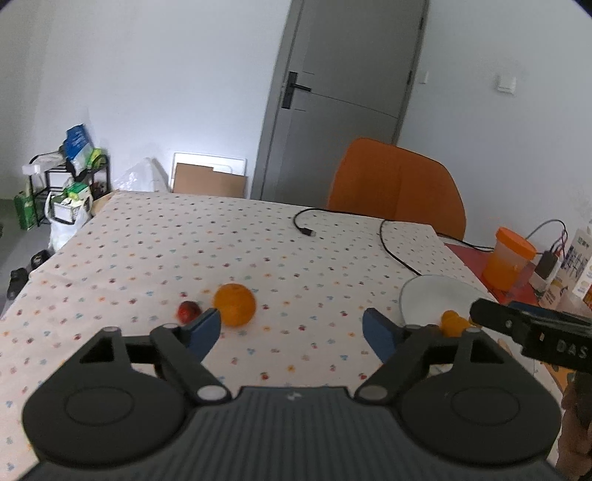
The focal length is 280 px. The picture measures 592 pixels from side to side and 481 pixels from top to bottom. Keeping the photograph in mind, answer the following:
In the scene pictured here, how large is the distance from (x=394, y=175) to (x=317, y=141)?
96.4 centimetres

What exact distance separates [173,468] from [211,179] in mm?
1680

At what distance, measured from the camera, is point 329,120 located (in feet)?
5.09

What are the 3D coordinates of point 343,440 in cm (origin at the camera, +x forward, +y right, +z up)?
(4.3, 0.9, -3.7)

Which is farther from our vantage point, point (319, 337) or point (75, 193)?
point (75, 193)

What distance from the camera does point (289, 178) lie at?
67.34 inches

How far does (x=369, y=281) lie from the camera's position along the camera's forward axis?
0.37 m

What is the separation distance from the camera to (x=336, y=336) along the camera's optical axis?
0.27 metres

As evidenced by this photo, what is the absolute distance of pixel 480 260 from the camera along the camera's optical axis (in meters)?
0.56

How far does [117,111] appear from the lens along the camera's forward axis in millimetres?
1301

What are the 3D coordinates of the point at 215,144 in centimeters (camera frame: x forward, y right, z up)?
(154.4, -48.5, 62.7)

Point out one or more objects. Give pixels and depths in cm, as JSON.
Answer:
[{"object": "orange", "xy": [234, 303], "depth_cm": 24.3}, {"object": "dotted tablecloth", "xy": [221, 252], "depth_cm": 35.8}, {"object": "small red fruit", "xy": [188, 312], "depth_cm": 23.3}]

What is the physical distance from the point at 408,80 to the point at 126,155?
74.12 inches

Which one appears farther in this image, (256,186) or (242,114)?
(256,186)

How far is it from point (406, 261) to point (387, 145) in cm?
47.5

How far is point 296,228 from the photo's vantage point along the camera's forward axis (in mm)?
468

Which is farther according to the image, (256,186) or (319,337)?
(256,186)

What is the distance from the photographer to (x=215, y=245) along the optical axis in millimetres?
368
